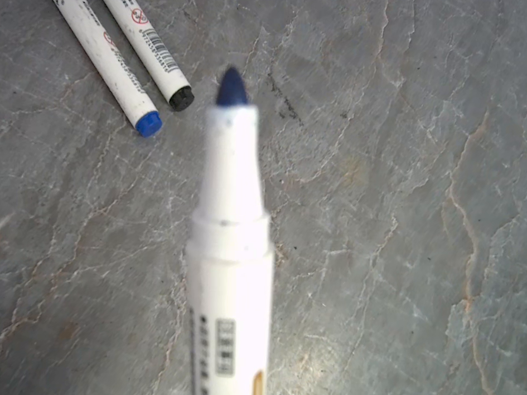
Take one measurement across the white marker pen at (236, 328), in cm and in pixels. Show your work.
Physical size ≈ 1.1 cm
Edge pixels: (192, 328), (269, 328)
Apparent size = 269 - 192 = 77 px
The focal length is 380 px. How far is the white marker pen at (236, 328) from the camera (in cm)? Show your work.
Depth = focal length * physical size / apparent size = 380 * 1.1 / 77 = 5.4 cm
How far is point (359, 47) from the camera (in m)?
0.247
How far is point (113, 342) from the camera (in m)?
0.173
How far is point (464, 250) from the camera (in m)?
0.240
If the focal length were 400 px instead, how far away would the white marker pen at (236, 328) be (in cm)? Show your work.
Depth = focal length * physical size / apparent size = 400 * 1.1 / 77 = 5.7 cm
